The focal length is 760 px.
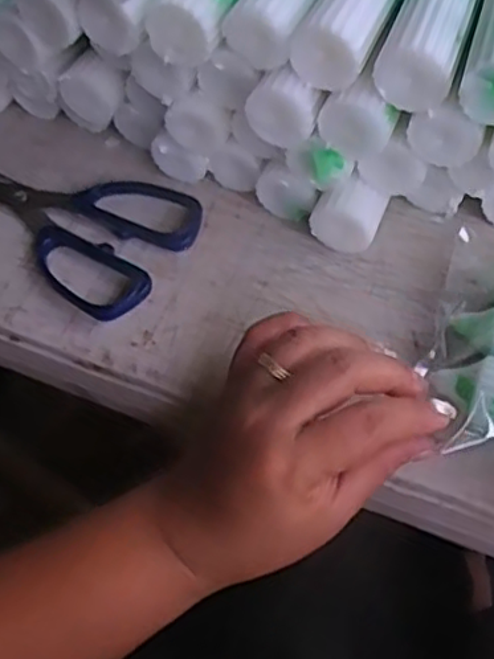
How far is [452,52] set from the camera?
0.314m

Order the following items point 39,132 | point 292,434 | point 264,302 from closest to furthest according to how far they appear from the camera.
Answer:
point 292,434 < point 264,302 < point 39,132

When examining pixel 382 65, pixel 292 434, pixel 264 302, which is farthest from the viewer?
pixel 264 302

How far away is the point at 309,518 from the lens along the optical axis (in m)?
0.306

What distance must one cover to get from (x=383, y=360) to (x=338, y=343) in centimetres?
1.9

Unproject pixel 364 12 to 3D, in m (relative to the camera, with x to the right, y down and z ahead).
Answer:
(0.052, -0.140, 0.329)

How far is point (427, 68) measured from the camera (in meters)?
0.313

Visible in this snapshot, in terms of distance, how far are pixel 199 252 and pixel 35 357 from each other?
102 millimetres

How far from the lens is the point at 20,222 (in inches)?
16.92

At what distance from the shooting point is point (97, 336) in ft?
1.265

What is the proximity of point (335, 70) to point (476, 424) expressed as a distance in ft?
0.546

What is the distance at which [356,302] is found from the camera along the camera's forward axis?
381mm

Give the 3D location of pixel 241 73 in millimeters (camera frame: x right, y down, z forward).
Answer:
(-3, -123, 360)

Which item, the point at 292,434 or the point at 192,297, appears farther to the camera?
the point at 192,297

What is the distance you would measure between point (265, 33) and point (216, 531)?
21.5cm

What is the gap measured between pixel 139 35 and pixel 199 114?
0.050 metres

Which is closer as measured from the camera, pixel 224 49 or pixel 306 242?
pixel 224 49

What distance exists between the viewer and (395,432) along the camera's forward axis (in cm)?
29.2

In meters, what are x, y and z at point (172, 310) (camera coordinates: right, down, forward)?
(-0.038, -0.010, 0.390)

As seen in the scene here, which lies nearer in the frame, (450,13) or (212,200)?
(450,13)

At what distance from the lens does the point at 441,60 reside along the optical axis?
31.0 cm

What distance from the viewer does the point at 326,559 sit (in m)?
0.449

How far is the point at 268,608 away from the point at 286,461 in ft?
0.590
